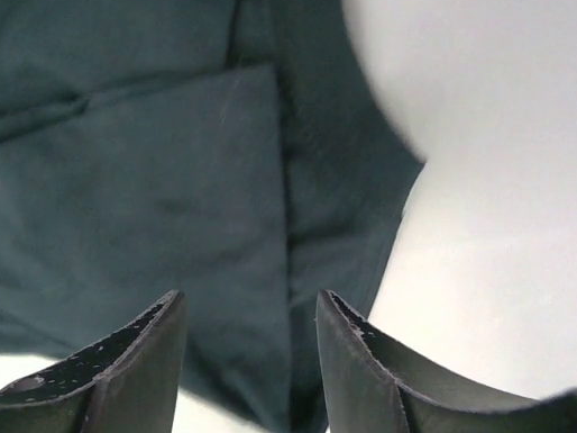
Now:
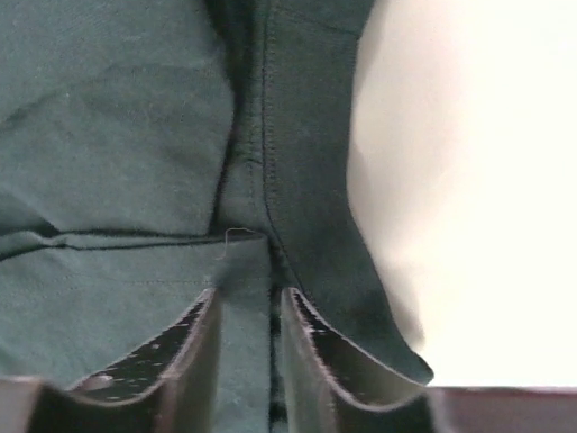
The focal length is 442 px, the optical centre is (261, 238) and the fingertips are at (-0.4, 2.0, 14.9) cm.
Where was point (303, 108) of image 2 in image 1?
out of view
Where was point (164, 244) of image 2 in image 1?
[184, 83]
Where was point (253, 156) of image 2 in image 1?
out of view
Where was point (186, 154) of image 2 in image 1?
out of view
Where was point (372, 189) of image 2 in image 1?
[365, 5]
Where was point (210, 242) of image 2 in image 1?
[229, 72]
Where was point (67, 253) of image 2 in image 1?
[91, 116]
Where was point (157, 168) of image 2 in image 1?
[176, 8]
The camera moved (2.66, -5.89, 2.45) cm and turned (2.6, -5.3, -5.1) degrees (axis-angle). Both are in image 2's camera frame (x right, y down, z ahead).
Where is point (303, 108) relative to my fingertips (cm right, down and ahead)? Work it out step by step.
Same point in image 1: out of view, so can't triangulate
Depth by eye ≈ 13.1 cm
Right of the camera = (x - centre x) · depth / focal length = (303 - 261) · 13.1 / 442 = 1.2 cm
Down from the camera = (y - centre y) · depth / focal length = (108 - 238) · 13.1 / 442 = -3.9 cm
Offset = (right, down, depth) - fingertips = (1.2, -3.9, 13.1) - (-0.4, 2.0, 14.9) = (1.6, -5.9, -1.8) cm
If I closed now, would that point be between the fingertips? no
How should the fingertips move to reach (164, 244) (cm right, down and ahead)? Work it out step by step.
Same point in image 1: (184, 83)
Lens distortion: small
With the camera's turn undone = (184, 83) rotated by (-2.6, 5.3, 5.1) degrees = (239, 102)
Disparity in y = 102 - 244 = -142 px
Pixels from centre = 102 - 238 = -136 px
Depth = (focal length · move down - pixels from centre · move ahead) / disparity = (442 · (-5.89) - (-136) · 2.45) / (-142) = (-2603.38 - (-333.2)) / (-142) = -2270.18 / (-142) = 16.0 cm
Right of the camera = (x - centre x) · depth / focal length = (164 - 261) · 16.0 / 442 = -3.5 cm
Down from the camera = (y - centre y) · depth / focal length = (244 - 238) · 16.0 / 442 = 0.2 cm
Offset = (right, down, depth) - fingertips = (-3.5, 0.2, 16.0) - (-0.4, 2.0, 14.9) = (-3.1, -1.8, 1.1) cm
If I closed now, would that point be between the fingertips? no
